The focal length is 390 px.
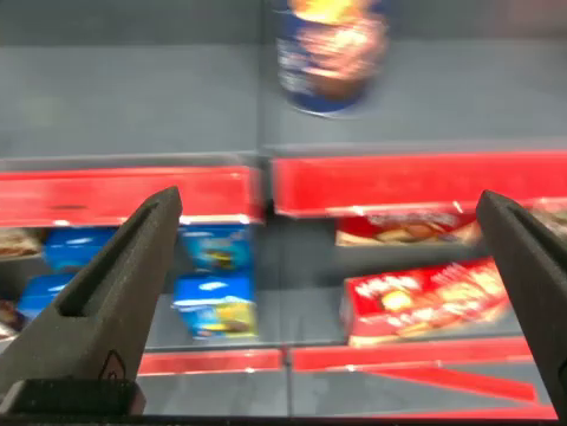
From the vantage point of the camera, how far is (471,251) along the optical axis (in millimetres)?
616

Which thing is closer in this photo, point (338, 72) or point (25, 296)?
point (338, 72)

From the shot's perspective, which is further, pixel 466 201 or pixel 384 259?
pixel 384 259

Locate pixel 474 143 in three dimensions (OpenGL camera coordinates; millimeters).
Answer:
(132, 48, -260)

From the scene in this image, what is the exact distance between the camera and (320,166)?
10.43 inches

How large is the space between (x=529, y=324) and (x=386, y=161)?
0.182 meters

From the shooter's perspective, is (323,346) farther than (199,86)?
Yes

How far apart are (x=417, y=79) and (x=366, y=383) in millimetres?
516

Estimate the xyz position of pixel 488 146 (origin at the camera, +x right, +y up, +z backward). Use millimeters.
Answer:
(142, 46, -260)

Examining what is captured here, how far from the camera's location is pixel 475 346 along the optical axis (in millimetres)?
556

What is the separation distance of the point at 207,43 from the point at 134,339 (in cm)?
30.4

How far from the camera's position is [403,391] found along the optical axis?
637mm

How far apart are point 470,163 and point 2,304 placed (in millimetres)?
608

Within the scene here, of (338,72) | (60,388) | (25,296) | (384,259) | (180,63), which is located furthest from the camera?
(384,259)

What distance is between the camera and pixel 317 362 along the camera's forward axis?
562 millimetres

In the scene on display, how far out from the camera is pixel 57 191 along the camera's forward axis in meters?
0.266

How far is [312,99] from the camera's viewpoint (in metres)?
0.270

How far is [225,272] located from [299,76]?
304 mm

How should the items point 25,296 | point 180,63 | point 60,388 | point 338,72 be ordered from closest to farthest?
point 60,388 < point 338,72 < point 180,63 < point 25,296

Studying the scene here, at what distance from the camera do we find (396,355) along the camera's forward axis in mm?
557

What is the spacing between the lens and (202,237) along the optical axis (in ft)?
1.641

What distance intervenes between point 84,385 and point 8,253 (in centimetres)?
66.1

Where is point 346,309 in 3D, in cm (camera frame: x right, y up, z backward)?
(8.7, -13.2, -52.4)
